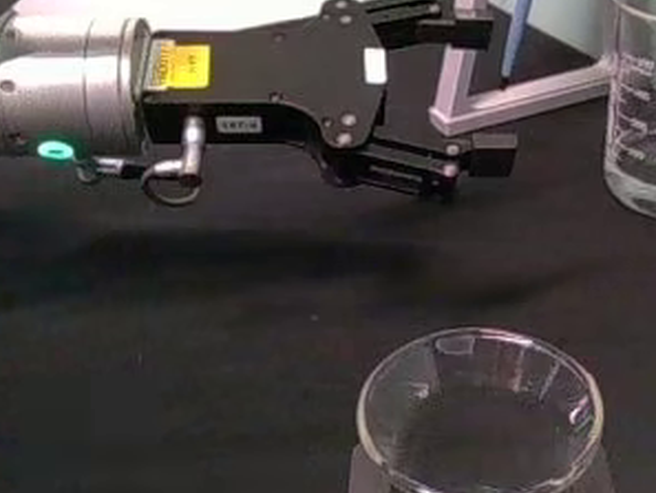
3D dist pixel [166, 374] to pixel [175, 118]: 5 inches
depth reading for pixel [87, 109]: 13 inches
pixel [255, 383] to pixel [219, 102] straight line: 5 inches
pixel [255, 383] distance from lens: 15 inches
lens-to-pixel [166, 374] distance: 16 inches
